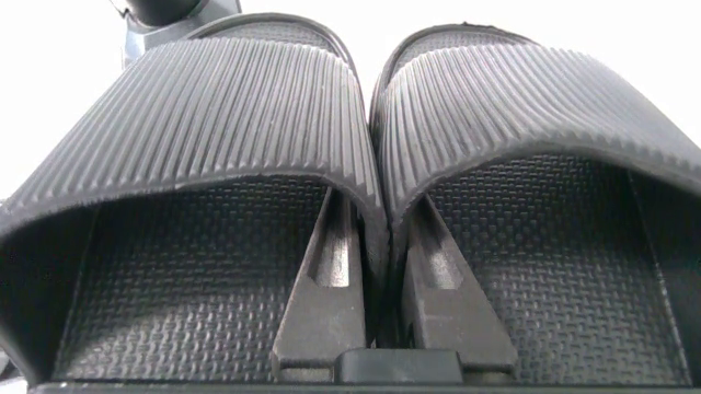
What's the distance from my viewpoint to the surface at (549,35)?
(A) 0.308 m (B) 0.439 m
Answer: (B)
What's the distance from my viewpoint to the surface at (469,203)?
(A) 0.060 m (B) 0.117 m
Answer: (B)
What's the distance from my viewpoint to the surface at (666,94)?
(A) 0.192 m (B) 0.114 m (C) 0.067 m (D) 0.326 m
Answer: (D)
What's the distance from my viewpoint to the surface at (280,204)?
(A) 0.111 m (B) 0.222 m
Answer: (A)
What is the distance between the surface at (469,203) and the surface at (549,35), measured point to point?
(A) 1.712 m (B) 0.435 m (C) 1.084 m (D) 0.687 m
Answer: (B)
